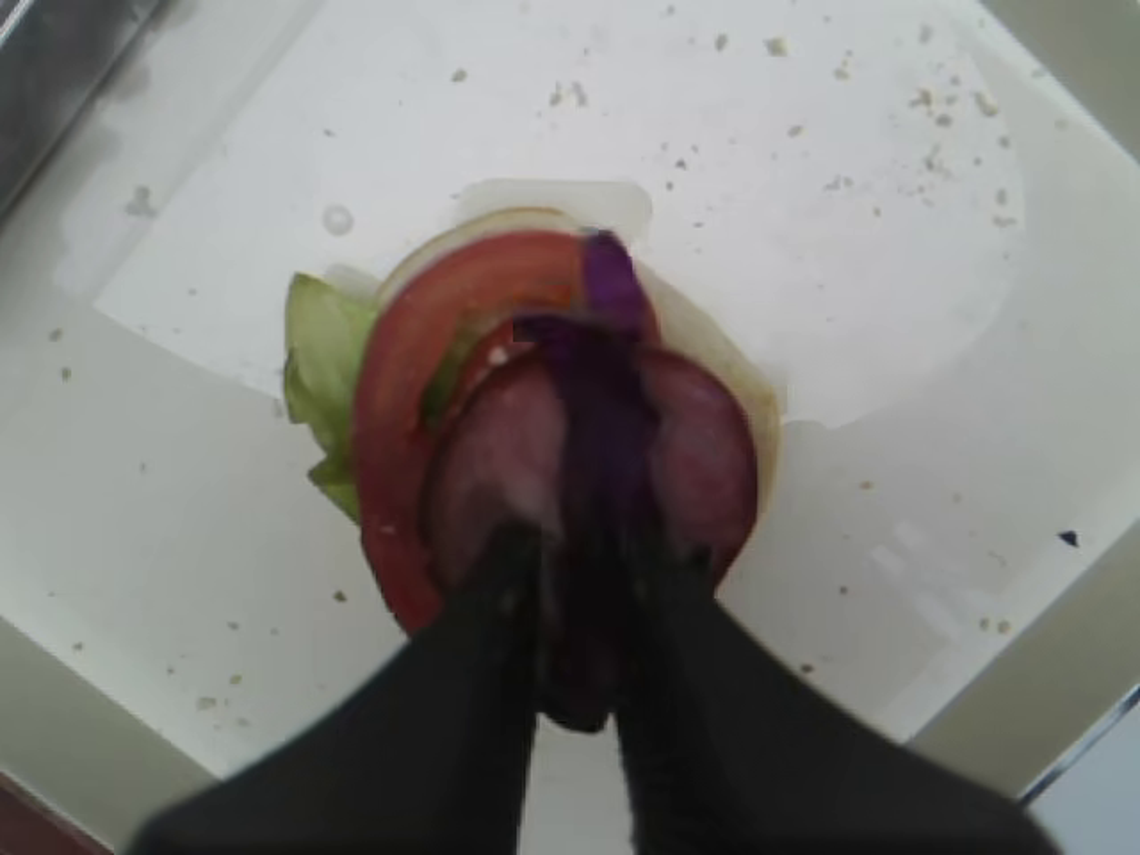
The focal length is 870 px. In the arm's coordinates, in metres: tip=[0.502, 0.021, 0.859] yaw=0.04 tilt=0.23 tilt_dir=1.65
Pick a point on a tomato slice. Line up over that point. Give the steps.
Tomato slice: pixel (401, 408)
Going straight down, the gripper lands at: (576, 470)
Offset right in the image ≈ -0.031 m
Offset up in the image ≈ 0.019 m
Image right, in the arm's axes = (cos(yaw), sin(yaw)) = (cos(0.04), sin(0.04)) = (0.999, 0.040)
Image up, in the arm's axes = (-sin(yaw), cos(yaw)) = (-0.040, 0.999)
Move = offset right * image right + offset up * image up = -0.031 * (0.999, 0.040) + 0.019 * (-0.040, 0.999) = (-0.032, 0.018) m
Goal = tip + move = (0.502, 0.021) + (-0.032, 0.018) = (0.470, 0.039) m
Length of the move = sqrt((-0.032)^2 + 0.018^2) = 0.037 m
Lined up to begin with (within 0.02 m)? 0.037 >= 0.02, so no
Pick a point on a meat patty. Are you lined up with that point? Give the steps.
Meat patty: pixel (704, 464)
Going straight down, the gripper lands at: (576, 470)
Offset right in the image ≈ 0.021 m
Offset up in the image ≈ 0.010 m
Image right, in the arm's axes = (cos(yaw), sin(yaw)) = (cos(0.04), sin(0.04)) = (0.999, 0.040)
Image up, in the arm's axes = (-sin(yaw), cos(yaw)) = (-0.040, 0.999)
Move = offset right * image right + offset up * image up = 0.021 * (0.999, 0.040) + 0.010 * (-0.040, 0.999) = (0.021, 0.011) m
Goal = tip + move = (0.502, 0.021) + (0.021, 0.011) = (0.523, 0.032) m
Length of the move = sqrt(0.021^2 + 0.011^2) = 0.024 m
Lined up (within 0.02 m)? 0.024 >= 0.02, so no
